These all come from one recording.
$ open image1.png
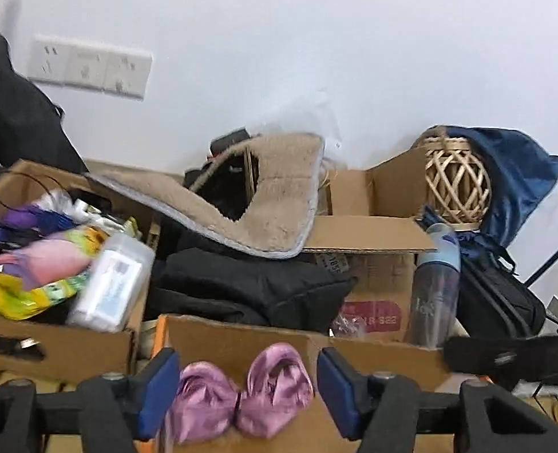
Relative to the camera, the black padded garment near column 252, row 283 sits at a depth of 0.425 metres.
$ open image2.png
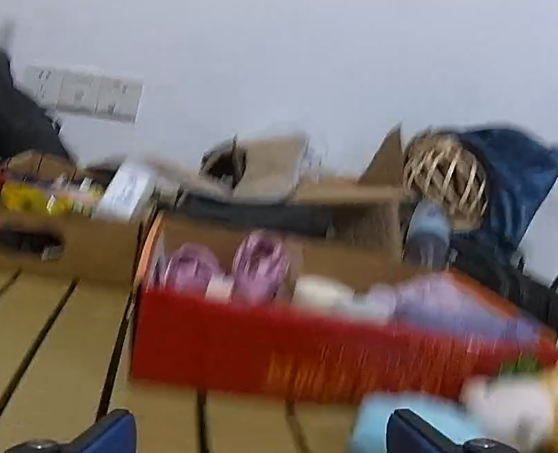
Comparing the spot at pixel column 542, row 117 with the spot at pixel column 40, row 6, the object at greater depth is the spot at pixel column 542, row 117.
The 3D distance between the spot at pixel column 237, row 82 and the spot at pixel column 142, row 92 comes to 0.198 metres.
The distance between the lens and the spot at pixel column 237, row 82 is 1.052 metres.
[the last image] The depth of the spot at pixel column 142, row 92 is 1.021 metres.
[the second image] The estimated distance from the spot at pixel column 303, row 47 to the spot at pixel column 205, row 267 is 0.733 metres.
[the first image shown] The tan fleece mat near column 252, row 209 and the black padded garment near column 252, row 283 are 0.154 metres apart.
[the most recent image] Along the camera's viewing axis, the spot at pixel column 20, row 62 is 0.958 metres out.
